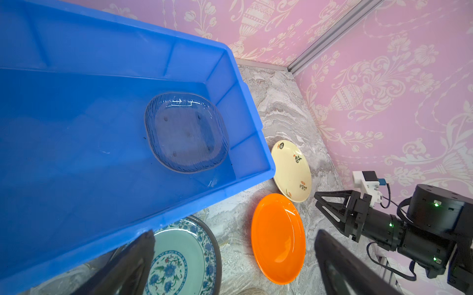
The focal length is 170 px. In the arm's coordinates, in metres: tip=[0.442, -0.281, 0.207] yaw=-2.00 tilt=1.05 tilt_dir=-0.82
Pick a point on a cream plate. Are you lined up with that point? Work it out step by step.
Cream plate: at (293, 178)
Spot straight below the gripper: (161, 235)
Error right in the picture ≈ 0.309 m
Error up in the picture ≈ 0.124 m
Picture right, in the arm's axes = (cos(yaw), sin(yaw)) = (cos(-2.00), sin(-2.00)) = (-0.416, -0.909)
Picture up, in the arm's axes = (-sin(yaw), cos(yaw)) = (0.909, -0.416)
Move = error right * picture right + error up * picture up = 0.309 * (-0.416, -0.909) + 0.124 * (0.909, -0.416) = (-0.016, -0.332) m
Target = tip + move = (0.442, -0.281) + (-0.016, -0.332) = (0.426, -0.613) m
Distance to move = sqrt((-0.016)^2 + (-0.332)^2) = 0.332 m
Lined up (within 0.02 m)? 0.332 >= 0.02, so no
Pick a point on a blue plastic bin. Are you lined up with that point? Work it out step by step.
Blue plastic bin: at (87, 188)
Spot straight below the gripper: (161, 235)
Error right in the picture ≈ -0.096 m
Error up in the picture ≈ 0.048 m
Picture right, in the arm's axes = (cos(yaw), sin(yaw)) = (cos(-2.00), sin(-2.00)) = (-0.416, -0.909)
Picture up, in the arm's axes = (-sin(yaw), cos(yaw)) = (0.909, -0.416)
Move = error right * picture right + error up * picture up = -0.096 * (-0.416, -0.909) + 0.048 * (0.909, -0.416) = (0.084, 0.067) m
Target = tip + move = (0.442, -0.281) + (0.084, 0.067) = (0.526, -0.214) m
Distance to move = sqrt(0.084^2 + 0.067^2) = 0.107 m
Lined up (within 0.02 m)? 0.107 >= 0.02, so no
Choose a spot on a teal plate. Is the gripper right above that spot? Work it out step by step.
Teal plate: at (186, 265)
Spot straight below the gripper: (161, 235)
Error right in the picture ≈ 0.041 m
Error up in the picture ≈ -0.036 m
Picture right, in the arm's axes = (cos(yaw), sin(yaw)) = (cos(-2.00), sin(-2.00)) = (-0.416, -0.909)
Picture up, in the arm's axes = (-sin(yaw), cos(yaw)) = (0.909, -0.416)
Move = error right * picture right + error up * picture up = 0.041 * (-0.416, -0.909) + (-0.036) * (0.909, -0.416) = (-0.050, -0.022) m
Target = tip + move = (0.442, -0.281) + (-0.050, -0.022) = (0.392, -0.303) m
Distance to move = sqrt((-0.050)^2 + (-0.022)^2) = 0.055 m
Lined up (within 0.02 m)? 0.055 >= 0.02, so no
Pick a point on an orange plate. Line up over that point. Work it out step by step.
Orange plate: at (278, 236)
Spot straight below the gripper: (161, 235)
Error right in the picture ≈ 0.233 m
Error up in the picture ≈ -0.002 m
Picture right, in the arm's axes = (cos(yaw), sin(yaw)) = (cos(-2.00), sin(-2.00)) = (-0.416, -0.909)
Picture up, in the arm's axes = (-sin(yaw), cos(yaw)) = (0.909, -0.416)
Move = error right * picture right + error up * picture up = 0.233 * (-0.416, -0.909) + (-0.002) * (0.909, -0.416) = (-0.099, -0.211) m
Target = tip + move = (0.442, -0.281) + (-0.099, -0.211) = (0.343, -0.492) m
Distance to move = sqrt((-0.099)^2 + (-0.211)^2) = 0.233 m
Lined up to begin with (within 0.02 m)? 0.233 >= 0.02, so no
